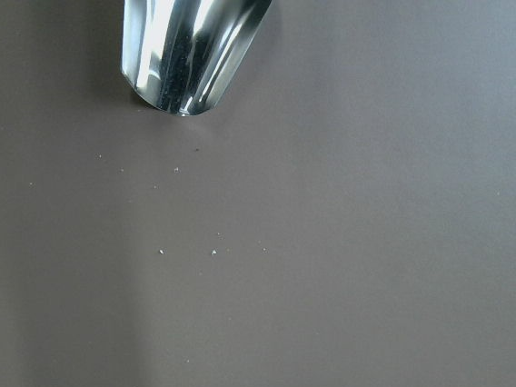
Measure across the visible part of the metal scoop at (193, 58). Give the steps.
Actual span ≈ 8.2 cm
Opposite edges: (121, 58), (243, 58)
Apparent span = 243 - 121 = 122 px
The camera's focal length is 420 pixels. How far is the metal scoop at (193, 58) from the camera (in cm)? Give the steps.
Depth = focal length * actual span / apparent span = 420 * 8.2 / 122 = 28.2 cm
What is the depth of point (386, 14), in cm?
30.9
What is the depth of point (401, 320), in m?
0.333
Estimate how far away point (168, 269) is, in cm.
32.1
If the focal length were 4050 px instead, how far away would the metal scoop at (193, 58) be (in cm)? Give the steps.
Depth = focal length * actual span / apparent span = 4050 * 8.2 / 122 = 272.2 cm
